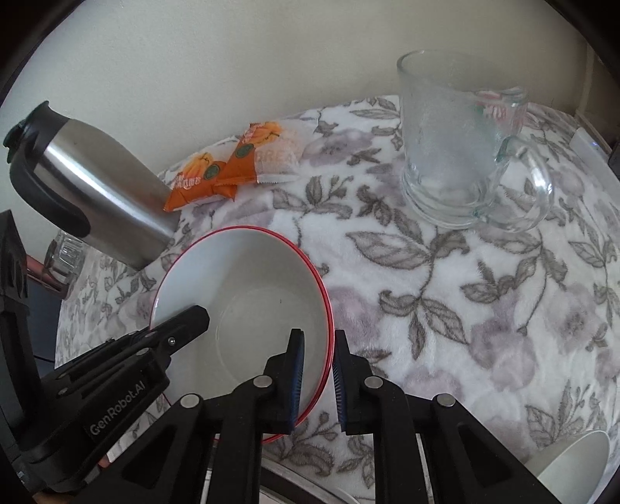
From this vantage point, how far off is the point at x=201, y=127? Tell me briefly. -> Close to 313mm.
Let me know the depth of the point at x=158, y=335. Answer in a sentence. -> That's 110mm.
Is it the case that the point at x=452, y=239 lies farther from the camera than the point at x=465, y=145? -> yes
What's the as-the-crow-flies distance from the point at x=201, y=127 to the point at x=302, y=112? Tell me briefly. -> About 178mm apart.
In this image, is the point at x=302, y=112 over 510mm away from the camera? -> no
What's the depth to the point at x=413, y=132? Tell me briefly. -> 117mm, roughly.
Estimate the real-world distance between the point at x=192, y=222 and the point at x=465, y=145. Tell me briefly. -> Looks like 282mm.
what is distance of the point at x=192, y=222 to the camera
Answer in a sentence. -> I'd estimate 258mm.
